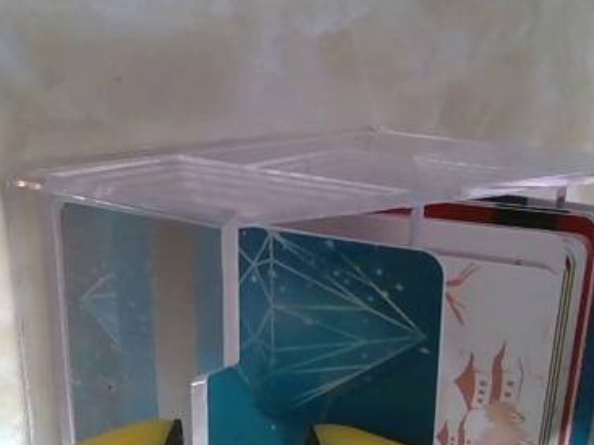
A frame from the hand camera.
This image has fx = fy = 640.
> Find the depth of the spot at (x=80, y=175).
118 mm
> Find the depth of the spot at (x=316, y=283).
87 mm
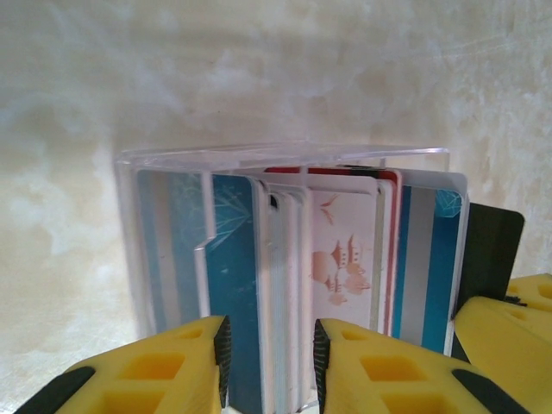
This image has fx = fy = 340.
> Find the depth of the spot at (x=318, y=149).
183 mm
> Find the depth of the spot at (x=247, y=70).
152 mm
